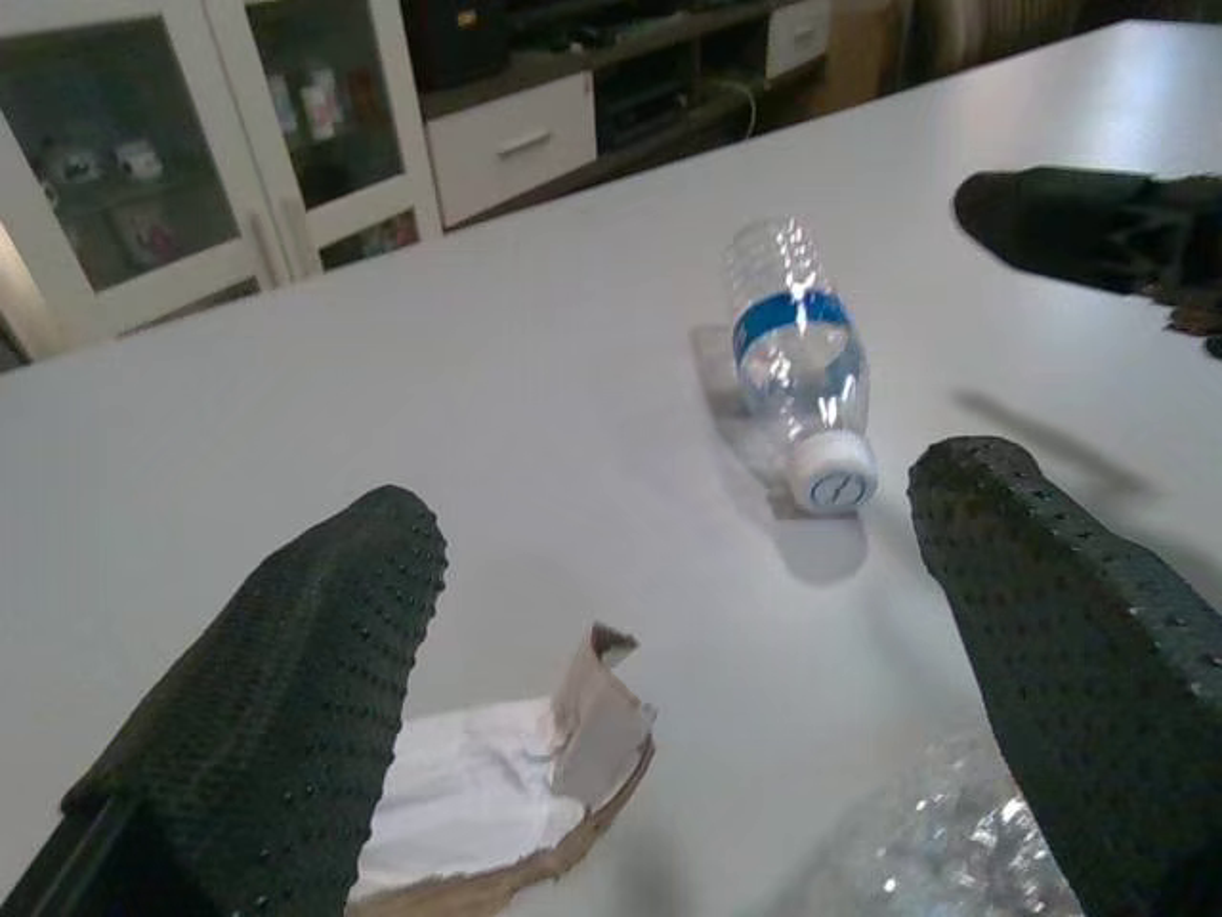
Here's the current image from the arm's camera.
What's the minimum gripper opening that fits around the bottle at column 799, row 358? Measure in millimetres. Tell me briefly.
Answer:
The bottle at column 799, row 358 has a width of 50 millimeters.
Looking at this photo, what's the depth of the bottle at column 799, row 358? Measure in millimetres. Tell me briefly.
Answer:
Measured from the camera, the bottle at column 799, row 358 is 309 millimeters away.
